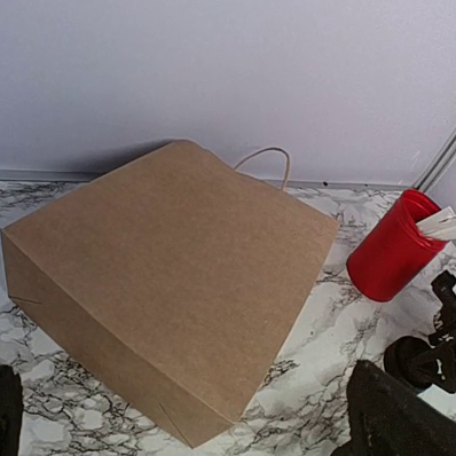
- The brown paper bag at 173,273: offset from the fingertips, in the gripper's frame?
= Left 0.3 inches, down 5.1 inches and forward 8.9 inches.
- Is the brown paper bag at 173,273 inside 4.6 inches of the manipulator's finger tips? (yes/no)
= No.
